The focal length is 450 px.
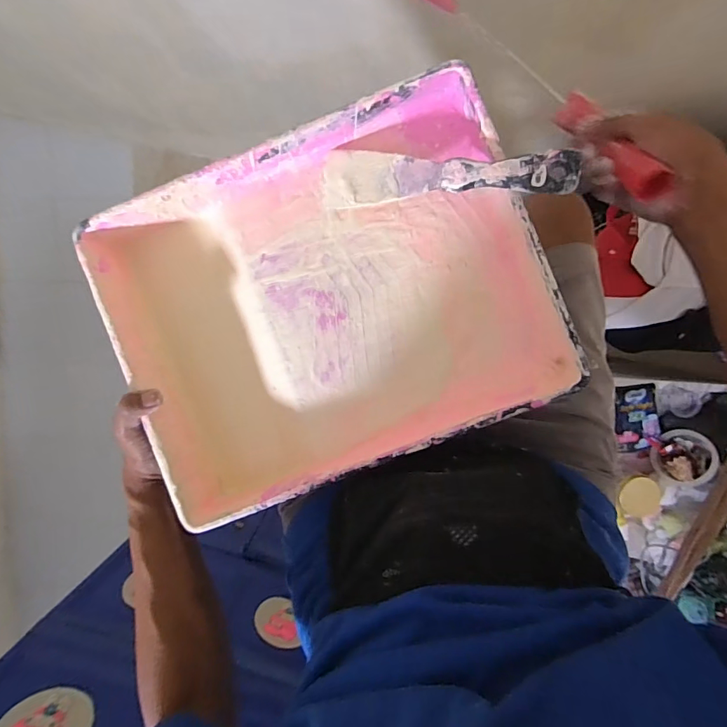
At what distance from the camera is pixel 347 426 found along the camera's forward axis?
40.0cm

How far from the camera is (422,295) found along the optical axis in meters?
0.387

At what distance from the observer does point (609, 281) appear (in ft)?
3.310

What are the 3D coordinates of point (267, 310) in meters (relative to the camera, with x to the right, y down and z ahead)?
(-0.088, -0.049, 0.412)

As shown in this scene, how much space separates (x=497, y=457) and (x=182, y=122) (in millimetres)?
1934

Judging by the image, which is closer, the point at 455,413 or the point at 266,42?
the point at 455,413

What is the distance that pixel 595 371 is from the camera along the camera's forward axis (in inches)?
17.59

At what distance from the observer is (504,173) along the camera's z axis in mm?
328

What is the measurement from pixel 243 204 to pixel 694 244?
366mm

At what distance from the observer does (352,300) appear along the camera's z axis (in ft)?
1.310

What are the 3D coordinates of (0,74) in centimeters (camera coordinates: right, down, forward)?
(-134.7, -107.2, 166.4)

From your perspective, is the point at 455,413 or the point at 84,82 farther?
the point at 84,82

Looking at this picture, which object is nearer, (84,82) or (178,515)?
(178,515)

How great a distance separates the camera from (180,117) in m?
1.761

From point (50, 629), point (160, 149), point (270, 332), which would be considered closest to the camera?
point (270, 332)

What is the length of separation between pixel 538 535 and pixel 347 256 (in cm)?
29.7

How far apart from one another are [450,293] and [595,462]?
0.736 ft

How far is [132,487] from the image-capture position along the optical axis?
1.325 ft

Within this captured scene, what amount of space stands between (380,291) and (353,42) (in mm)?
894

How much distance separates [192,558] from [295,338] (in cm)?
22.8

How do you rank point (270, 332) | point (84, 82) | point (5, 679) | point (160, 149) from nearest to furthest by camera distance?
point (270, 332) → point (5, 679) → point (84, 82) → point (160, 149)

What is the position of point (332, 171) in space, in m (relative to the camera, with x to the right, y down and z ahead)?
(-0.027, -0.167, 0.387)

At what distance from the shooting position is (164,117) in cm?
176.2
